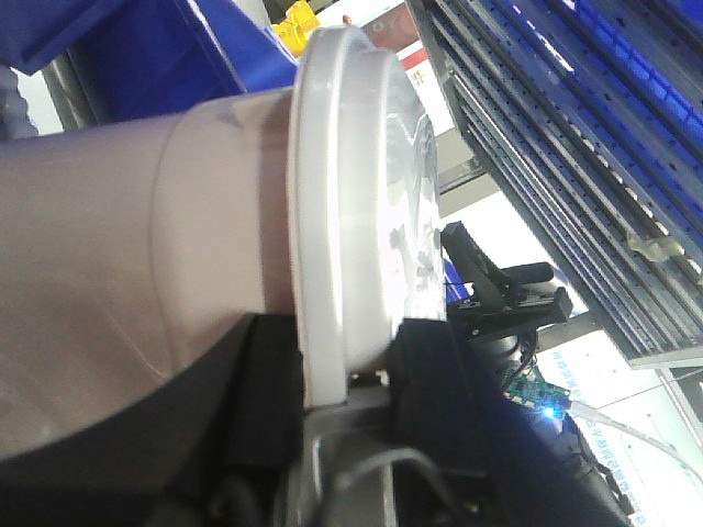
* **spatial distance point [385, 502] to point [266, 246] (centimeters):** 5.8
* **point [80, 204] depth estimate (centimeters):** 13.6
* **sensor-to-point [176, 65] distance (centimeters):** 58.4
